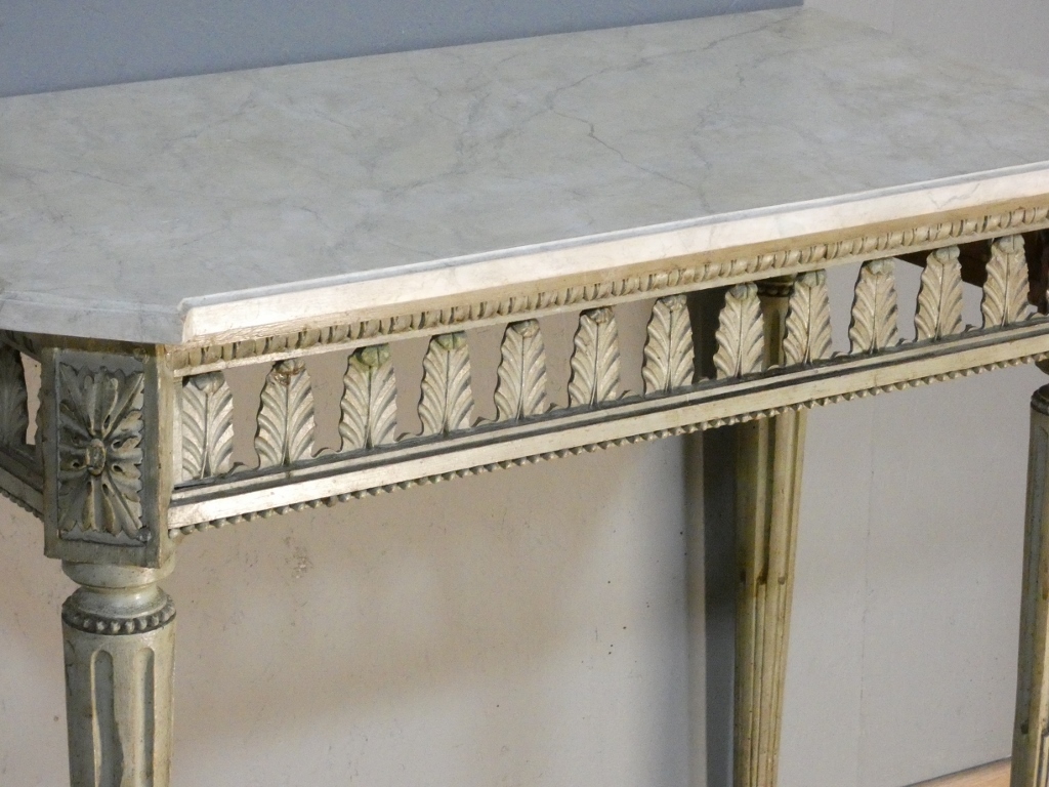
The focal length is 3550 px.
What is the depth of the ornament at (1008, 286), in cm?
287.9
